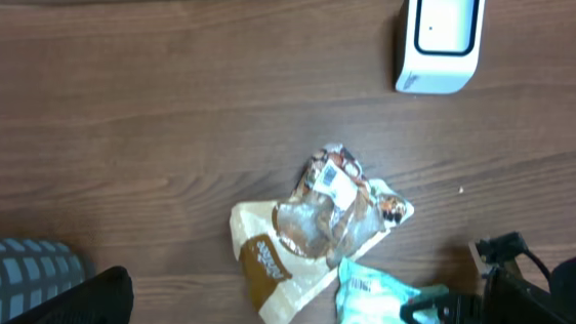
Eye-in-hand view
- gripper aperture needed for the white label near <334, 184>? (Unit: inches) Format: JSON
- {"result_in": 1.3}
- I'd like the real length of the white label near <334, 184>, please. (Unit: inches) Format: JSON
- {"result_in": 1.9}
